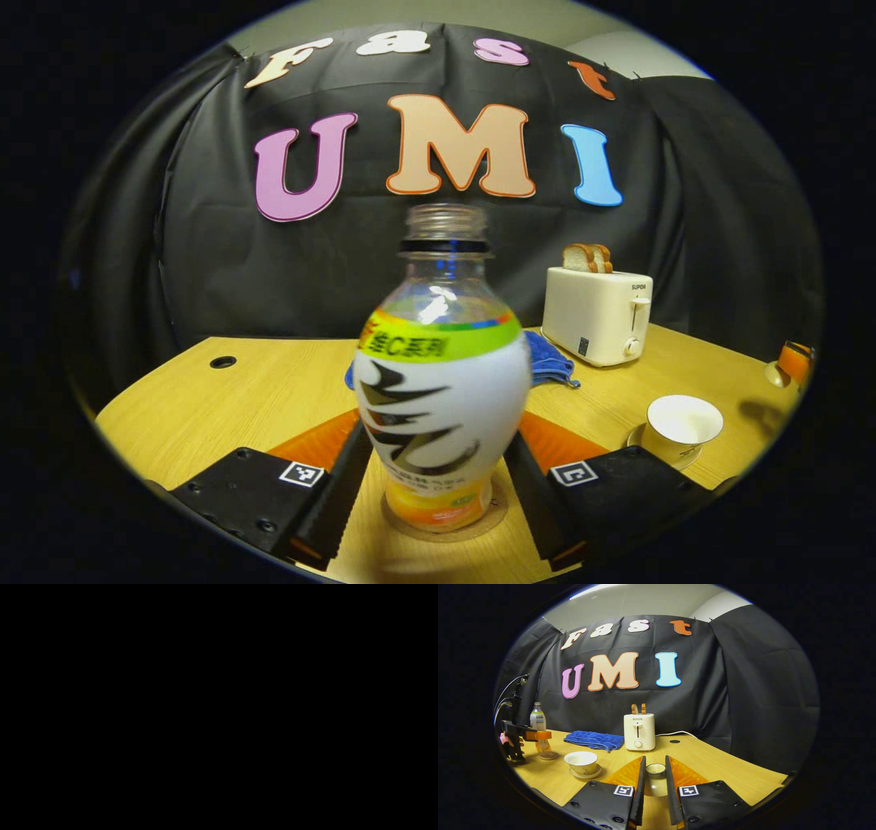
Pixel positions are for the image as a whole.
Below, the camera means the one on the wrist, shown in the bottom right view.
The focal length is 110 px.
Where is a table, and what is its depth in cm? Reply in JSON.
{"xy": [711, 765], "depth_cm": 26.5}
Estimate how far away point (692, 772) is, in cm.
8.9
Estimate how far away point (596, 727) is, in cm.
74.5
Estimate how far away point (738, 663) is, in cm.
52.4
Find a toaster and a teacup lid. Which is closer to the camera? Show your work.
Toaster: at (639, 732), depth ≈ 42.6 cm
Teacup lid: at (656, 770), depth ≈ 11.3 cm
Comparison: 11.3 < 42.6
Closer to the camera: teacup lid
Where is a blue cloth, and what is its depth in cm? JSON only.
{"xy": [594, 738], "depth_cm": 46.7}
